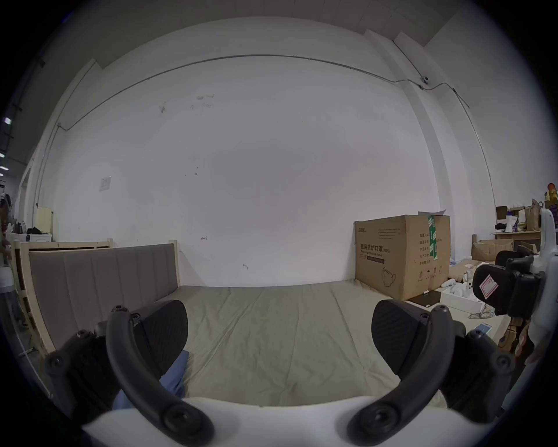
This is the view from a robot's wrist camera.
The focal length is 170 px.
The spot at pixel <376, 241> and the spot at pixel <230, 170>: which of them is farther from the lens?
The spot at pixel <230, 170>
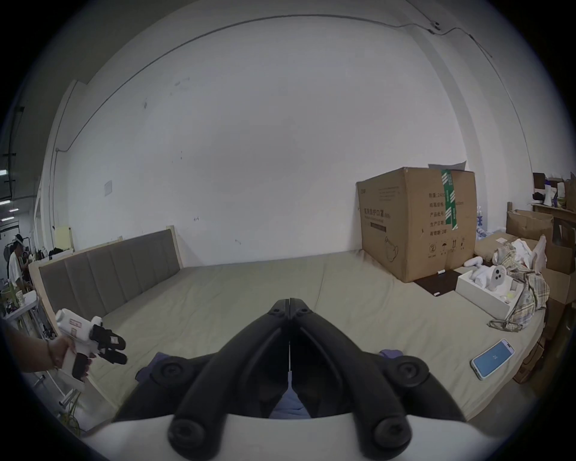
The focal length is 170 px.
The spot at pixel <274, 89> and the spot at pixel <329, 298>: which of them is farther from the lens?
The spot at pixel <274, 89>
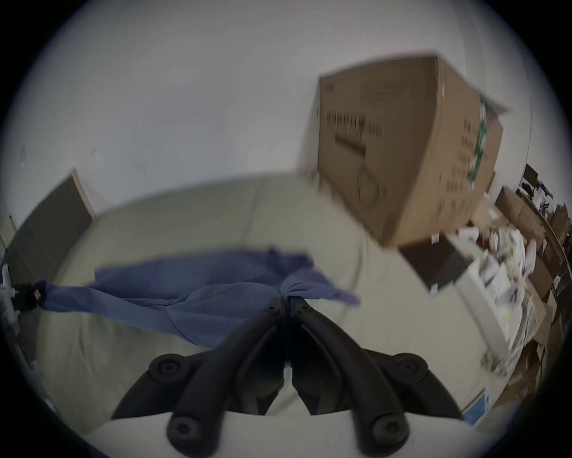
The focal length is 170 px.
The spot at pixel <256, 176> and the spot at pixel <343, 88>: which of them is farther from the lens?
The spot at pixel <256, 176>
